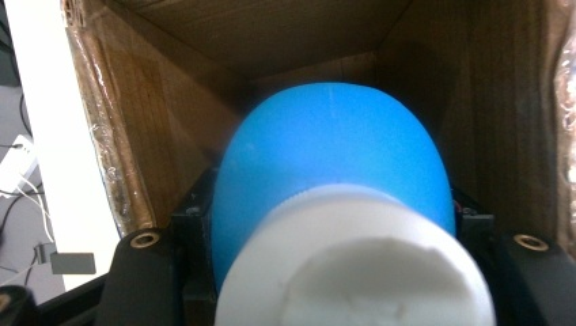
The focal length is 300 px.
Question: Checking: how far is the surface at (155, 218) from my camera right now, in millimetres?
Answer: Around 75mm.

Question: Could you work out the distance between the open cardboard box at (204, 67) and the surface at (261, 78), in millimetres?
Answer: Around 93mm.

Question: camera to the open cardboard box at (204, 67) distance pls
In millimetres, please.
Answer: Around 127mm.

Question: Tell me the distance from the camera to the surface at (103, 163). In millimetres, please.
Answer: Around 69mm.

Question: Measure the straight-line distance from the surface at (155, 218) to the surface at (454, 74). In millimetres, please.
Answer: Around 102mm.

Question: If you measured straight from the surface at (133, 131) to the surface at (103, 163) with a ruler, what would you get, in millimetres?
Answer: Around 11mm.

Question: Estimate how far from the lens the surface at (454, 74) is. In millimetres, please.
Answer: Around 98mm.

